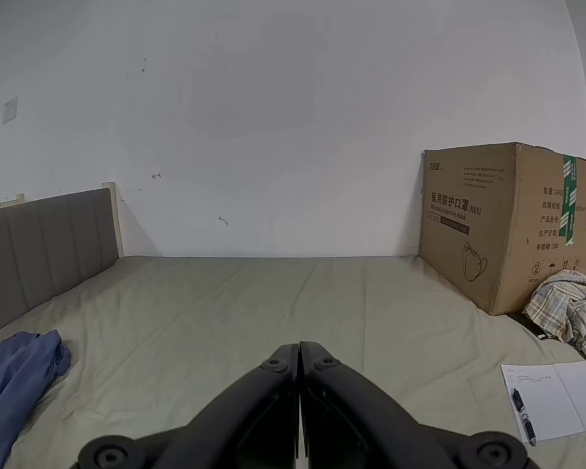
Straight-line distance, pixel (220,166) to pixel (109,51), in millimetres? A rough figure will do. 979 millimeters
Which is at less depth: pixel (109,51) or pixel (497,381)? pixel (497,381)
How far would I have to move to get from pixel (235,198) to pixel (334,221) in a straight line, in millimetres? A rough figure will do. 460 millimeters
